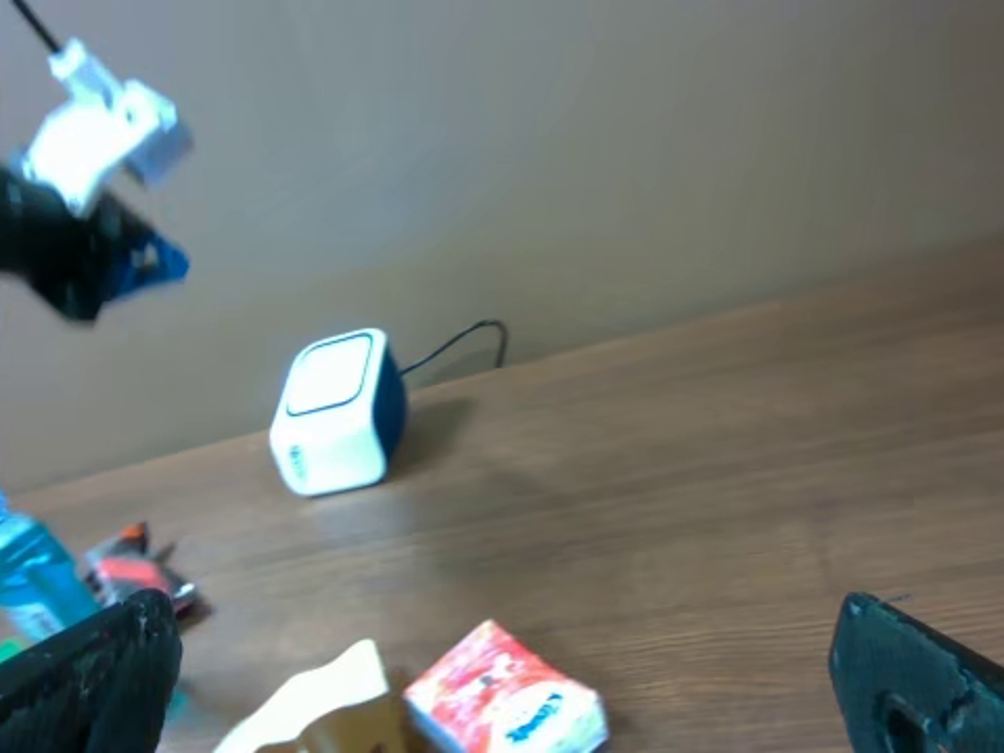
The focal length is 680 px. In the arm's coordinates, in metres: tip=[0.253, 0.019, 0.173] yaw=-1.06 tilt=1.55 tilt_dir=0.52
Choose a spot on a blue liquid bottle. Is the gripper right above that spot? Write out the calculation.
Blue liquid bottle: at (7, 555)
Where the gripper would land: below the picture
Offset right in the picture ≈ -0.279 m
Offset up in the picture ≈ 0.186 m
Picture right, in the arm's axes = (cos(yaw), sin(yaw)) = (cos(-1.06), sin(-1.06)) = (0.489, -0.872)
Picture up, in the arm's axes = (-sin(yaw), cos(yaw)) = (0.872, 0.489)
Move = offset right * picture right + offset up * picture up = -0.279 * (0.489, -0.872) + 0.186 * (0.872, 0.489) = (0.026, 0.334) m
New position = tip + move = (0.253, 0.019) + (0.026, 0.334) = (0.279, 0.353) m
Distance to move = sqrt(0.026^2 + 0.334^2) = 0.335 m
Lined up (within 0.02 m)? 0.335 >= 0.02, so no
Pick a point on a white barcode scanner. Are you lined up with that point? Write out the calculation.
White barcode scanner: at (337, 425)
Where the gripper would land: below the picture
Offset right in the picture ≈ -0.181 m
Offset up in the picture ≈ 0.377 m
Picture right, in the arm's axes = (cos(yaw), sin(yaw)) = (cos(-1.06), sin(-1.06)) = (0.489, -0.872)
Picture up, in the arm's axes = (-sin(yaw), cos(yaw)) = (0.872, 0.489)
Move = offset right * picture right + offset up * picture up = -0.181 * (0.489, -0.872) + 0.377 * (0.872, 0.489) = (0.240, 0.342) m
New position = tip + move = (0.253, 0.019) + (0.240, 0.342) = (0.493, 0.361) m
Distance to move = sqrt(0.240^2 + 0.342^2) = 0.418 m
Lined up (within 0.02 m)? 0.418 >= 0.02, so no
